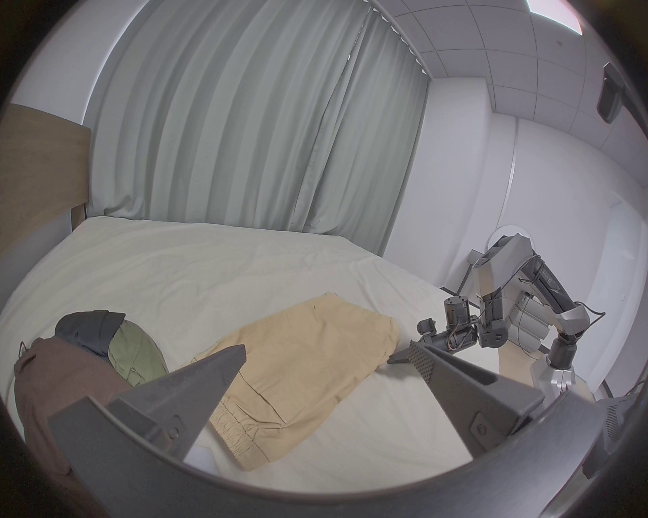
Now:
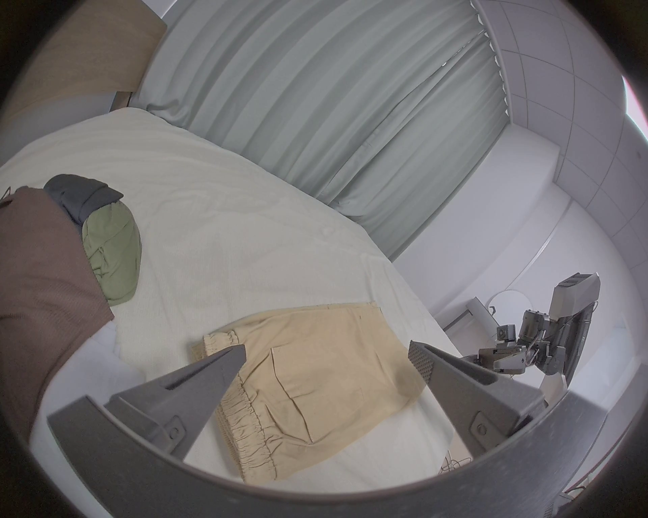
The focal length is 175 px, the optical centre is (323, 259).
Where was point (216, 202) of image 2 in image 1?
[203, 281]
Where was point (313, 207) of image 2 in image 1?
[288, 242]
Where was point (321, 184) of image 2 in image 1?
[288, 216]
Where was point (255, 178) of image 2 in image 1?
[227, 239]
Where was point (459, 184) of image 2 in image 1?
[411, 157]
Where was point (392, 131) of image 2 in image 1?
[329, 141]
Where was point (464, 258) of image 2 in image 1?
[445, 220]
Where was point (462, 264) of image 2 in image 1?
[446, 227]
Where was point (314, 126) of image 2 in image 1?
[259, 168]
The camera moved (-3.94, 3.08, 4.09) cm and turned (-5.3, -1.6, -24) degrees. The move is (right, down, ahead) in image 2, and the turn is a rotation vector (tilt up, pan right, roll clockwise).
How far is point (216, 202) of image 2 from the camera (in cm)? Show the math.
In image 1: (203, 281)
Lens distortion: too large to triangulate
Depth by eye ≈ 40.1 cm
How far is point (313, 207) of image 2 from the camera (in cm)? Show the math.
In image 1: (288, 242)
Lens distortion: small
With the camera's turn undone = (288, 242) rotated by (5.3, 1.6, 24) degrees = (306, 214)
Shift in x = 306 - 313 = -7 px, too small to triangulate
Depth by eye ≈ 101.4 cm
